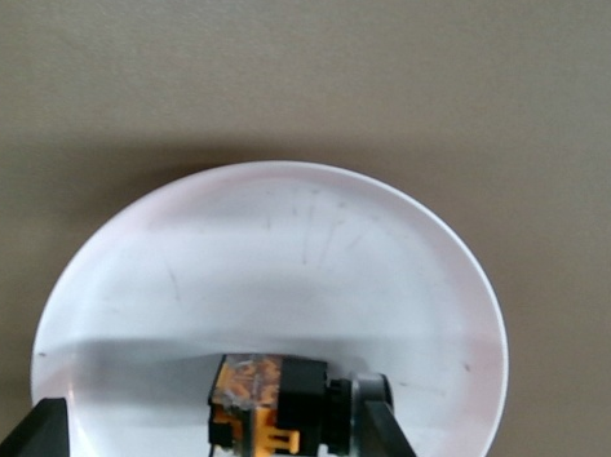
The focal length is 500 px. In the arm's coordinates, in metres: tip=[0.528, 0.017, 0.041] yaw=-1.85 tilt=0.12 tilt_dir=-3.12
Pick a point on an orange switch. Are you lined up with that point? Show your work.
Orange switch: at (268, 411)
Spot straight below the gripper: (220, 378)
Offset right in the image ≈ 0.018 m
Offset up in the image ≈ -0.007 m
Image right, in the arm's axes = (cos(yaw), sin(yaw)) = (cos(-1.85), sin(-1.85)) = (-0.276, -0.961)
Image up, in the arm's axes = (-sin(yaw), cos(yaw)) = (0.961, -0.276)
Move = offset right × image right + offset up × image up = 0.018 × (-0.276, -0.961) + (-0.007) × (0.961, -0.276) = (-0.012, -0.015) m
Goal = tip + move = (0.528, 0.017) + (-0.012, -0.015) = (0.516, 0.002) m
Distance to move = √((-0.012)² + (-0.015)²) = 0.019 m
Lined up (within 0.02 m)? 0.019 < 0.02, so yes
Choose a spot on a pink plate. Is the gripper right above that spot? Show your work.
Pink plate: at (275, 256)
Spot straight below the gripper: (220, 378)
Offset right in the image ≈ 0.023 m
Offset up in the image ≈ 0.040 m
Image right, in the arm's axes = (cos(yaw), sin(yaw)) = (cos(-1.85), sin(-1.85)) = (-0.276, -0.961)
Image up, in the arm's axes = (-sin(yaw), cos(yaw)) = (0.961, -0.276)
Move = offset right × image right + offset up × image up = 0.023 × (-0.276, -0.961) + 0.040 × (0.961, -0.276) = (0.032, -0.033) m
Goal = tip + move = (0.528, 0.017) + (0.032, -0.033) = (0.560, -0.016) m
Distance to move = √(0.032² + (-0.033)²) = 0.046 m
Lined up (within 0.02 m)? 0.046 ≥ 0.02, so no
